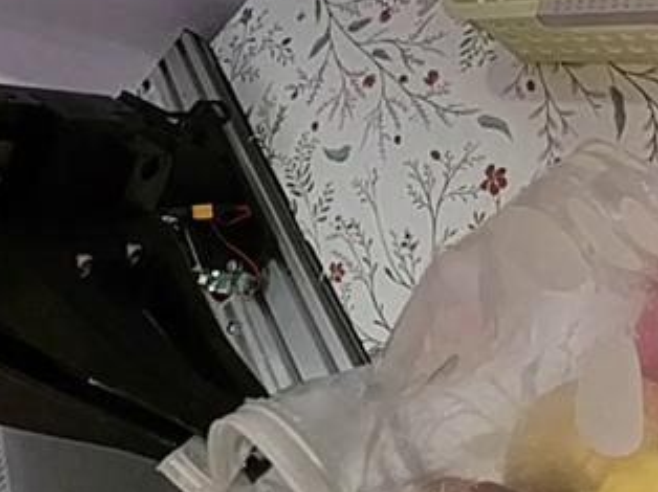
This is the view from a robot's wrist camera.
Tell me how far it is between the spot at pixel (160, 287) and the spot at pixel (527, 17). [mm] Approximately 245 mm
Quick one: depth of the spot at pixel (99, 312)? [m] Approximately 0.156 m
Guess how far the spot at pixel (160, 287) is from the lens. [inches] Approximately 7.5 in
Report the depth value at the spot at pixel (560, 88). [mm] Approximately 412 mm
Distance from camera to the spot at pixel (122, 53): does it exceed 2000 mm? No
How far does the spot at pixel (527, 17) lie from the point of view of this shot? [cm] Approximately 34.0 cm
